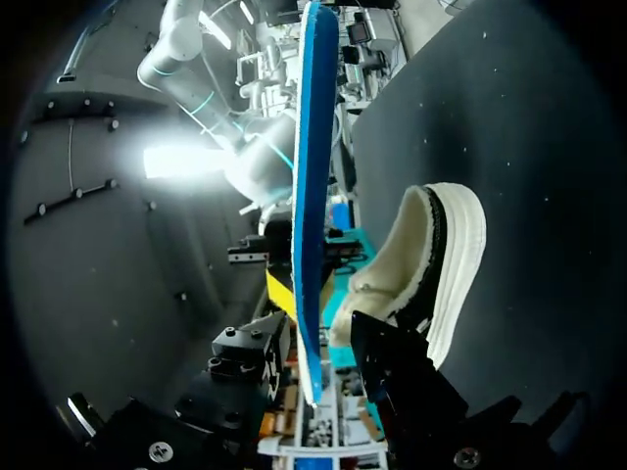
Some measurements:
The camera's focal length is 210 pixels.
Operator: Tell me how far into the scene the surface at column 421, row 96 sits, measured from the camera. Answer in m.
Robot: around 0.164 meters
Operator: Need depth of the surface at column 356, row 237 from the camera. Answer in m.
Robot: around 0.692 meters
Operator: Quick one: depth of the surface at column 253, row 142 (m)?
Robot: around 0.312 meters
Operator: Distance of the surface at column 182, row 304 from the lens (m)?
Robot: around 2.364 meters
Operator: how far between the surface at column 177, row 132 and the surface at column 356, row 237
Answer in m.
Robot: around 2.967 meters
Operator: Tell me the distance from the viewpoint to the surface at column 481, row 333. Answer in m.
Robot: around 0.120 meters
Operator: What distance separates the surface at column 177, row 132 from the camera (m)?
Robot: around 2.116 meters
